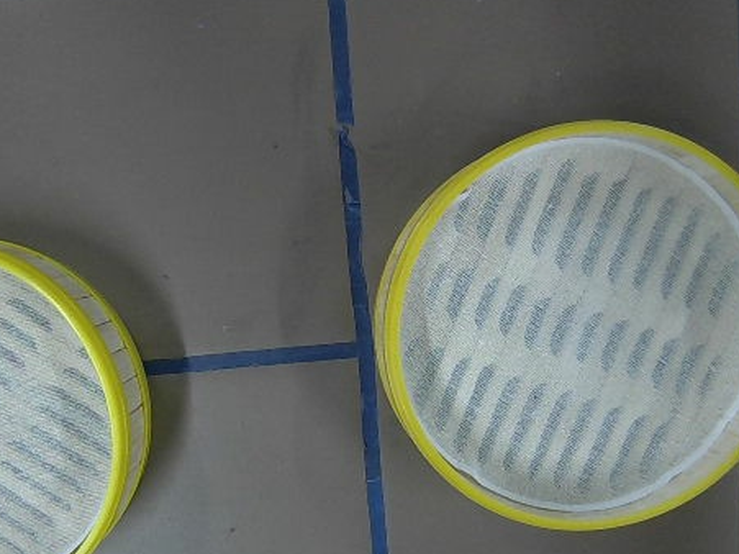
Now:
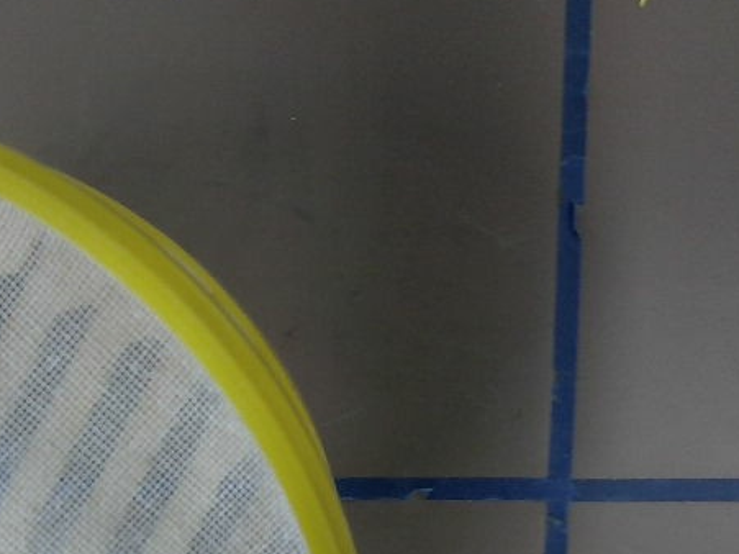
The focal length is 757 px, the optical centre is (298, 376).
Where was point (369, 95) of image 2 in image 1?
[608, 53]
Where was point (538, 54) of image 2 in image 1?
[719, 15]
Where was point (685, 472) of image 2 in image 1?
out of view
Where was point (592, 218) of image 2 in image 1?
out of view
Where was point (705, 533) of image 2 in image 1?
out of view
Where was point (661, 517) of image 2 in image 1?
out of view
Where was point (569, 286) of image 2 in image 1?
out of view
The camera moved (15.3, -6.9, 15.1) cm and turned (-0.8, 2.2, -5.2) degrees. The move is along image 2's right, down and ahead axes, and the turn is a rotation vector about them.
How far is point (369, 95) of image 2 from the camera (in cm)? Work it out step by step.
In image 1: (608, 53)
Lens distortion: small
Corrected for the turn = (608, 53) rotated by (0.8, -2.2, 5.2) degrees = (604, 73)
Disparity in x = 604 − 369 = 235 px
Pixels from centre = 604 − 298 = 306 px
Depth = (focal length × move right − pixels from centre × move ahead) / disparity = (757 × 15.3 − 306 × 15.1) / 235 = (11582.1 − 4620.6) / 235 = 6961.5 / 235 = 29.6 cm
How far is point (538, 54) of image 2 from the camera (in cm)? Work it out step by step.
In image 1: (719, 15)
Lens distortion: small
Corrected for the turn = (719, 15) rotated by (0.8, -2.2, 5.2) degrees = (715, 48)
Disparity in x = 715 − 538 = 177 px
Pixels from centre = 715 − 298 = 417 px
Depth = (focal length × move right − pixels from centre × move ahead) / disparity = (757 × 15.3 − 417 × 15.1) / 177 = (11582.1 − 6296.7) / 177 = 5285.4 / 177 = 29.9 cm
